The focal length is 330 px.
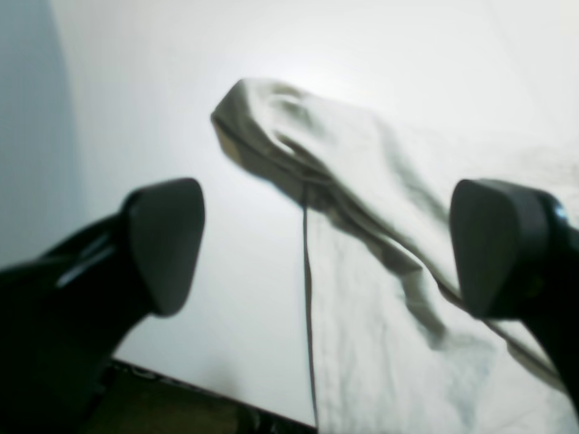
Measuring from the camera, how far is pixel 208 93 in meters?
0.247

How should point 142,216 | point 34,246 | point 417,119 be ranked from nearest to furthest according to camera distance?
point 142,216 → point 34,246 → point 417,119

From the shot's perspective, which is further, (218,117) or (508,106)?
(508,106)

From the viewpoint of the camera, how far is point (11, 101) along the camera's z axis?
21.3 centimetres

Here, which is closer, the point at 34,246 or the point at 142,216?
the point at 142,216

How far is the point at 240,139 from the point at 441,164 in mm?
182

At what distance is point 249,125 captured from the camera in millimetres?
229

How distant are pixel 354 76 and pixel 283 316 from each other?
8.21 inches

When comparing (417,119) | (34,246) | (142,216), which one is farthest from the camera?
(417,119)

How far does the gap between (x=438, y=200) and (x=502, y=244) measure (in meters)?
0.235

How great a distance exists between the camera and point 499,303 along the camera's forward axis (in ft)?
0.228

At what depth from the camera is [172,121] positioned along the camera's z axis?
0.774 ft

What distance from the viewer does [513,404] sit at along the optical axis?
273mm

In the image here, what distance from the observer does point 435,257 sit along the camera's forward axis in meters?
0.270

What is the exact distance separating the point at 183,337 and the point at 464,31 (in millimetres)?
399

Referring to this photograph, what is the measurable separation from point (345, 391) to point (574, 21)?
58.5 cm

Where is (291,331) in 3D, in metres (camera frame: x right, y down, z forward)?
(0.003, 0.080, 0.233)

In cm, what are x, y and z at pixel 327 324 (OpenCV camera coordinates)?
(2.8, 7.8, 23.9)

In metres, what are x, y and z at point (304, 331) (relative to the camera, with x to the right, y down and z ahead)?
(0.012, 0.081, 0.235)

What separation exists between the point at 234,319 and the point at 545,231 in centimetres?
19.5

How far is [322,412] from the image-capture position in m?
0.227

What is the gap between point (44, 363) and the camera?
59mm
